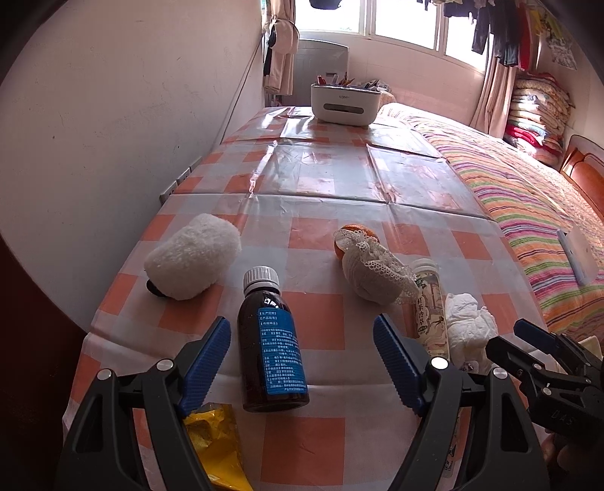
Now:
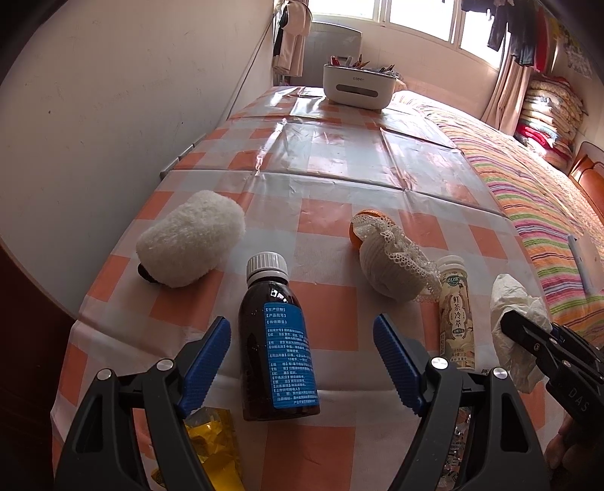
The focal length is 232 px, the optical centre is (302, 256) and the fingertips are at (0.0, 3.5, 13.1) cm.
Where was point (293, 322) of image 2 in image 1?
[283, 323]
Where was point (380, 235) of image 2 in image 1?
[356, 246]
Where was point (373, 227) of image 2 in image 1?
[350, 240]
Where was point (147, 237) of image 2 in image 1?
[155, 256]
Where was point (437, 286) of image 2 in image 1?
[414, 289]
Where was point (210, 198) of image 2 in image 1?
[209, 220]
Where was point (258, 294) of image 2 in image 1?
[253, 302]
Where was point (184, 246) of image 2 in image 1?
[188, 263]
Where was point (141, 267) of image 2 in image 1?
[150, 283]
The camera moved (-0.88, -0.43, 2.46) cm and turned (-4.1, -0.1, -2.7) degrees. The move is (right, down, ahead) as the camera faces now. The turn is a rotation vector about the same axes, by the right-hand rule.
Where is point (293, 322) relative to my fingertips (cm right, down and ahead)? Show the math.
Same point in image 1: (283, 323)
Lens distortion: small
Without the rotation = (283, 323) rotated by (4.1, 0.1, 2.7) degrees = (281, 304)
Shift in y = 304 - 322 = -18 px
Pixels from centre = 304 - 256 = 48 px
Depth = (focal length × move down - pixels from centre × move ahead) / shift = (232 × (-0.43) - 48 × 2.46) / (-18) = (-99.76 - 118.08) / (-18) = -217.84 / (-18) = 12.1 cm
Right of the camera = (x - centre x) × depth / focal length = (293 - 302) × 12.1 / 232 = -0.5 cm
Down from the camera = (y - centre y) × depth / focal length = (322 - 256) × 12.1 / 232 = 3.4 cm
Offset = (right, down, depth) - fingertips = (-0.5, 3.4, 12.1) - (0.0, 3.5, 13.1) = (-0.5, -0.1, -1.0) cm
Between the fingers? yes
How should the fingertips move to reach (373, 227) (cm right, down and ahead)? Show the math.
Same point in image 1: (350, 240)
Lens distortion: small
Without the rotation = (350, 240) rotated by (4.1, 0.1, 2.7) degrees = (352, 226)
Shift in x = 352 - 373 = -21 px
Pixels from centre = 352 - 302 = 50 px
Depth = (focal length × move right - pixels from centre × move ahead) / shift = (232 × (-0.88) - 50 × 2.46) / (-21) = (-204.16 - 123) / (-21) = -327.16 / (-21) = 15.6 cm
Right of the camera ≈ 5.0 cm
Down from the camera ≈ -2.0 cm
Offset = (right, down, depth) - fingertips = (5.0, -2.0, 15.6) - (0.0, 3.5, 13.1) = (5.0, -5.5, 2.5) cm
Between the fingers? no
